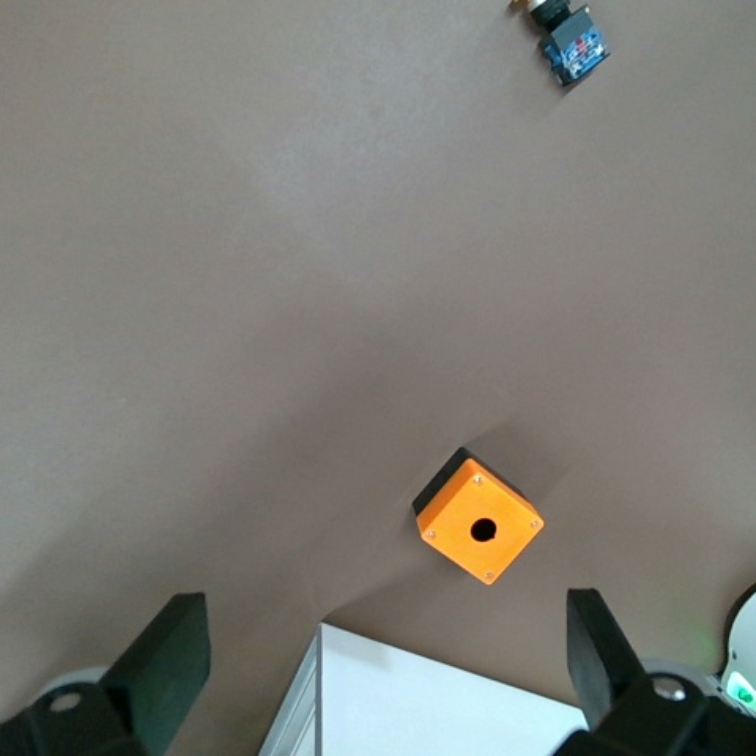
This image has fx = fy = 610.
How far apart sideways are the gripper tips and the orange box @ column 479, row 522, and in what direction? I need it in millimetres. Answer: 57 to the right
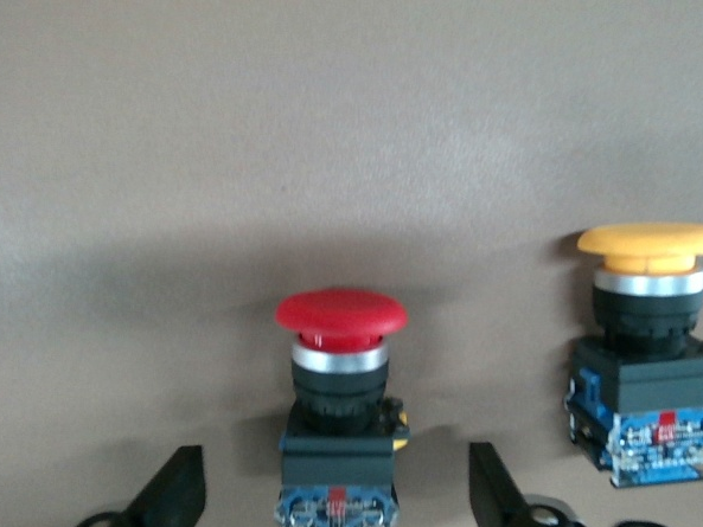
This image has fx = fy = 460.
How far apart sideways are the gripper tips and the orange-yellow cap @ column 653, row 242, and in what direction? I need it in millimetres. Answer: 88 to the right
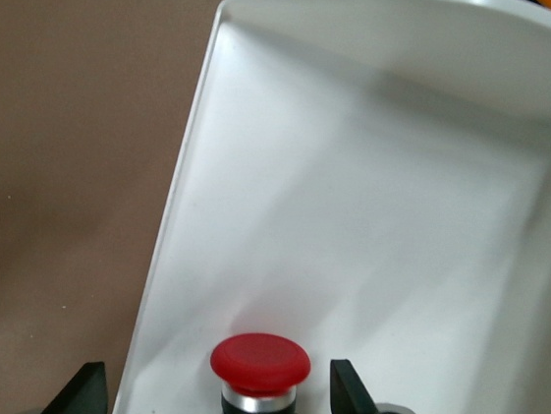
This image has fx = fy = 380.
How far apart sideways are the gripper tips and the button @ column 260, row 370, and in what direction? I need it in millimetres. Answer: 17 to the right
